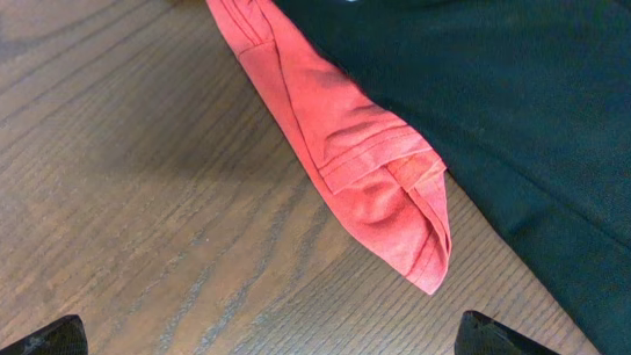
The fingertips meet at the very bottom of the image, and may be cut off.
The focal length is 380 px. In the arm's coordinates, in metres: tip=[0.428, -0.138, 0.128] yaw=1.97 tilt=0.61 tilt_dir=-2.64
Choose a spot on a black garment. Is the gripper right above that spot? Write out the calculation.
Black garment: at (503, 128)
Going straight down, the gripper lands at: (284, 303)
Error right in the picture ≈ 0.131 m
Error up in the picture ≈ 0.103 m
Picture right, in the arm's axes = (cos(yaw), sin(yaw)) = (cos(1.97), sin(1.97)) = (-0.389, 0.921)
Picture up, in the arm's axes = (-sin(yaw), cos(yaw)) = (-0.921, -0.389)
Move = error right × picture right + error up × picture up = 0.131 × (-0.389, 0.921) + 0.103 × (-0.921, -0.389) = (-0.146, 0.081) m
Target = tip + move = (0.428, -0.138) + (-0.146, 0.081) = (0.282, -0.057) m
Distance to move = √((-0.146)² + 0.081²) = 0.167 m
Lined up (within 0.02 m)? 0.167 ≥ 0.02, so no
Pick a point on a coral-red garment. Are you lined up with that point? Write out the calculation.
Coral-red garment: at (365, 151)
Going straight down, the gripper lands at: (284, 303)
Error right in the picture ≈ 0.047 m
Error up in the picture ≈ 0.086 m
Picture right, in the arm's axes = (cos(yaw), sin(yaw)) = (cos(1.97), sin(1.97)) = (-0.389, 0.921)
Picture up, in the arm's axes = (-sin(yaw), cos(yaw)) = (-0.921, -0.389)
Move = error right × picture right + error up × picture up = 0.047 × (-0.389, 0.921) + 0.086 × (-0.921, -0.389) = (-0.097, 0.010) m
Target = tip + move = (0.428, -0.138) + (-0.097, 0.010) = (0.331, -0.128) m
Distance to move = √((-0.097)² + 0.010²) = 0.098 m
Lined up (within 0.02 m)? 0.098 ≥ 0.02, so no
